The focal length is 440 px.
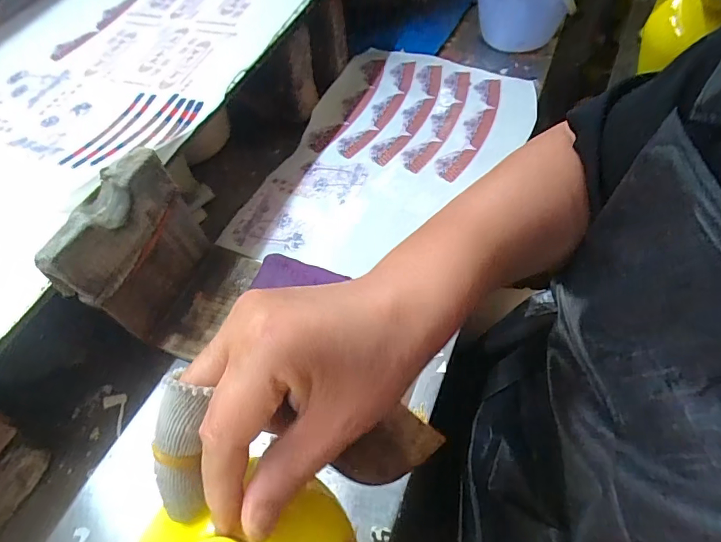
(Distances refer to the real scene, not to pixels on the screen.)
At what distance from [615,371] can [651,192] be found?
9.8 centimetres

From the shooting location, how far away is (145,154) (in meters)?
0.342

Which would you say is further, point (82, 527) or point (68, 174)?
point (68, 174)

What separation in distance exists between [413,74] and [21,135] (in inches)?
19.41

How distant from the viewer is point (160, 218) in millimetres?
373

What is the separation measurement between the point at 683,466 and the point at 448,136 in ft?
1.471

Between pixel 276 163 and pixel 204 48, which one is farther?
pixel 276 163

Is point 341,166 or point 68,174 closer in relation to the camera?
point 68,174

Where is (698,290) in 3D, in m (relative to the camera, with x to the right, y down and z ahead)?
(0.149, 0.009, 0.193)

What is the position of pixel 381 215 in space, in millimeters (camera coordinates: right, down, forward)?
(24, -62, 496)

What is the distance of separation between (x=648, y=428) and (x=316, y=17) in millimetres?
526

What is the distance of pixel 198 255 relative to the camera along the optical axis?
0.434m

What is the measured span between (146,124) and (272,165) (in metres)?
0.190

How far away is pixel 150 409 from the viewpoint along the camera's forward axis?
388 mm

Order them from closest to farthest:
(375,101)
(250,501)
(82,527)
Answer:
(250,501), (82,527), (375,101)

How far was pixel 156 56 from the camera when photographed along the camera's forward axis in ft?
1.546

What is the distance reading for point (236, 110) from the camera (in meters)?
0.535

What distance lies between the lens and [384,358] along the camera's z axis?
179 mm

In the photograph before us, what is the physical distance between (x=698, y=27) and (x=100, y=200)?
2.165ft

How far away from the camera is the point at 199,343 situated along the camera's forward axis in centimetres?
40.5

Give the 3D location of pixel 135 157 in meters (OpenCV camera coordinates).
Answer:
(-0.175, -0.088, 0.340)

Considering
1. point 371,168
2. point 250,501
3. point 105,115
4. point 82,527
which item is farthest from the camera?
point 371,168

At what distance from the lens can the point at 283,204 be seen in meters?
0.511
